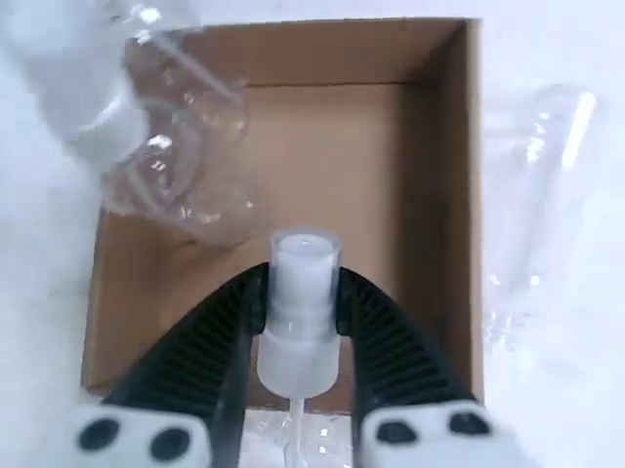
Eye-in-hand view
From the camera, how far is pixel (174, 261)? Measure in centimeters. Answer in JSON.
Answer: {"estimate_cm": 24.4}
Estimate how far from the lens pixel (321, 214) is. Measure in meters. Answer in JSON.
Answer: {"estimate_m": 0.245}
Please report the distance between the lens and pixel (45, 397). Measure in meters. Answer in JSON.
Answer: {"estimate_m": 0.229}
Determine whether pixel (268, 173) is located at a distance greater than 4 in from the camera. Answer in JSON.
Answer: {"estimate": true}
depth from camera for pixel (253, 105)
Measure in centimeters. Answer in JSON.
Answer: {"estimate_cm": 26.1}
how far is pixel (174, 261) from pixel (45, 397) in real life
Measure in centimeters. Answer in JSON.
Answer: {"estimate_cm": 9.5}
